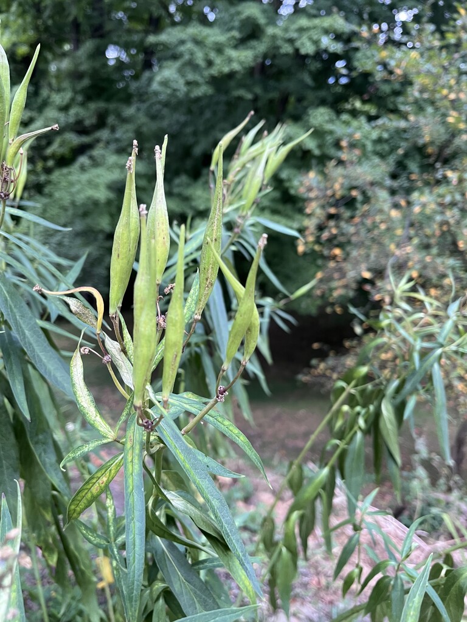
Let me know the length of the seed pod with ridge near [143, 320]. The physical length of the seed pod with ridge near [143, 320] comes to roughly 7.2 centimetres.
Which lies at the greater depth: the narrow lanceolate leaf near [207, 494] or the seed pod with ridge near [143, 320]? Of the narrow lanceolate leaf near [207, 494] and the seed pod with ridge near [143, 320], the more distant from the viewpoint is the narrow lanceolate leaf.
